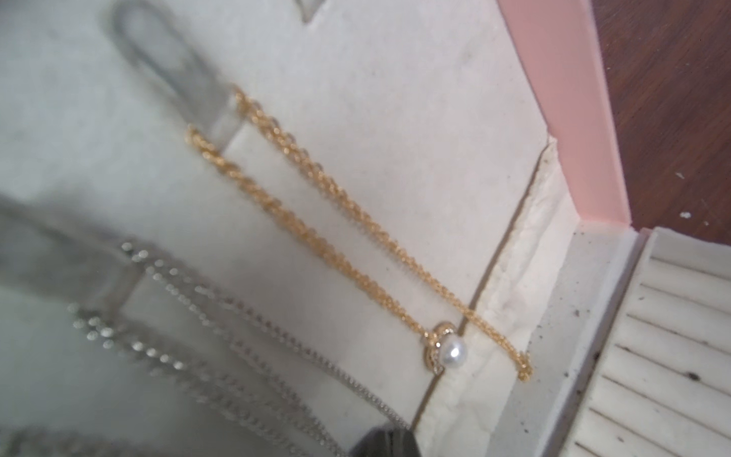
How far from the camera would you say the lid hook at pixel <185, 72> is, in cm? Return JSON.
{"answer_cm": 5.7}
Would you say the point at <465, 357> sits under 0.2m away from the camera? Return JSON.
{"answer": true}
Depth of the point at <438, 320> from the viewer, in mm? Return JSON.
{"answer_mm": 112}
